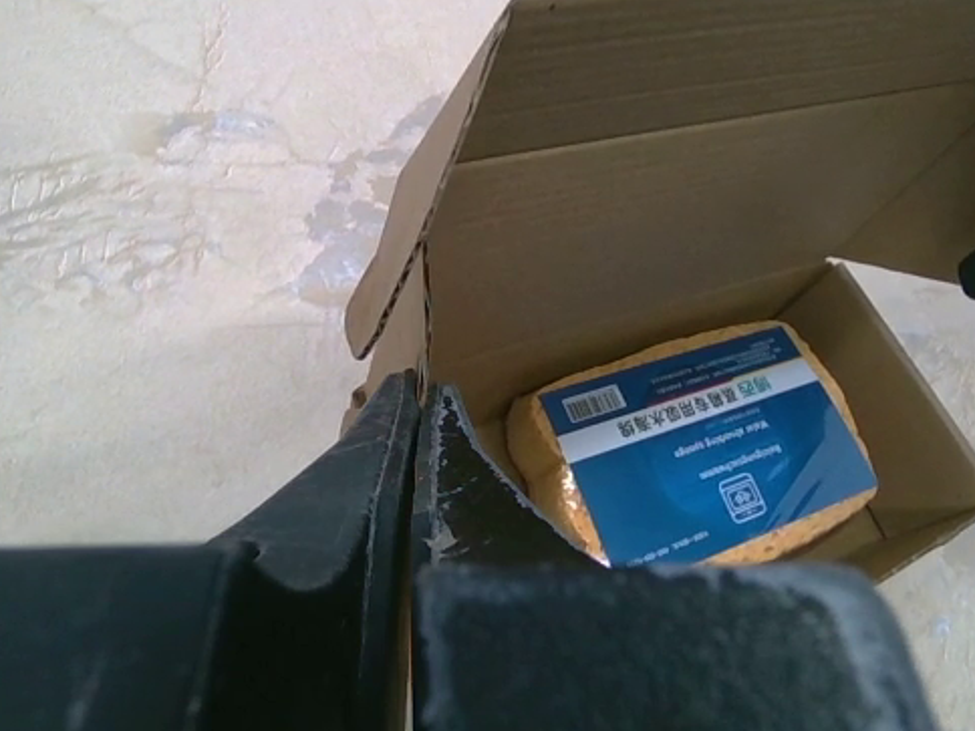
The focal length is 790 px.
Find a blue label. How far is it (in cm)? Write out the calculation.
Position in the image: (710, 446)
Endpoints: (673, 357), (749, 539)
Size in the image = √((749 - 673)² + (539 - 357)²) = 197 px
Real size ≈ 5.7 cm
Distance = focal length × real size / size in the image = 790 × 5.7 / 197 = 22.9 cm
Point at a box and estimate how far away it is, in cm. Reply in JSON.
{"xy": [651, 164], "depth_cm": 16.1}
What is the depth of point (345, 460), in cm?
10.2
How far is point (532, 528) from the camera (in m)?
0.081
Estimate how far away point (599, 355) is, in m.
0.241
